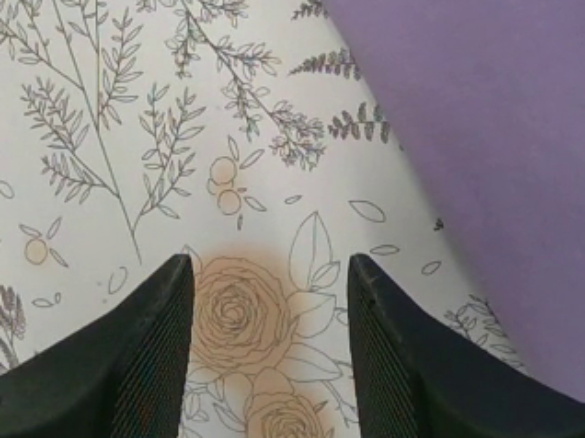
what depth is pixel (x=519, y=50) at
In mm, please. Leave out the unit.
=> 215
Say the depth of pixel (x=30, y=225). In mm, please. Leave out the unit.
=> 259
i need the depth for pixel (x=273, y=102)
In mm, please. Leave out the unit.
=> 234
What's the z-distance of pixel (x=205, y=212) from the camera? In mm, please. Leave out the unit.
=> 243
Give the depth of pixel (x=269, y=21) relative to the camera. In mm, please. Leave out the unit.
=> 233
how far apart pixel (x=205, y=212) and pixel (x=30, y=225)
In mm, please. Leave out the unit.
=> 68
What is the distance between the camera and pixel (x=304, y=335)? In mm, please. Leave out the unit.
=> 238
